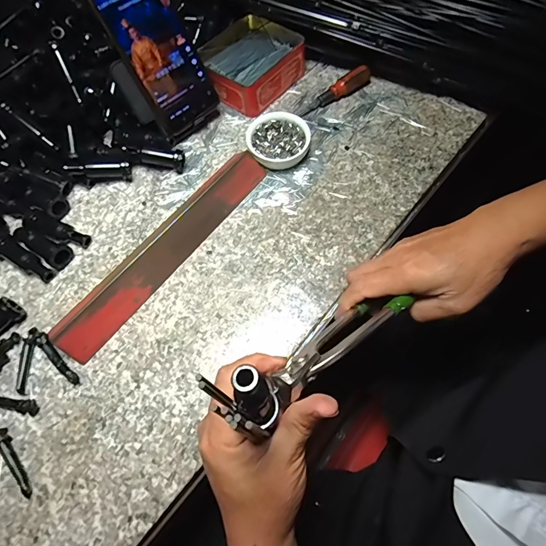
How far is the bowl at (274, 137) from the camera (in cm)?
44.0
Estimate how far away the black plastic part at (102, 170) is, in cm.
41.5
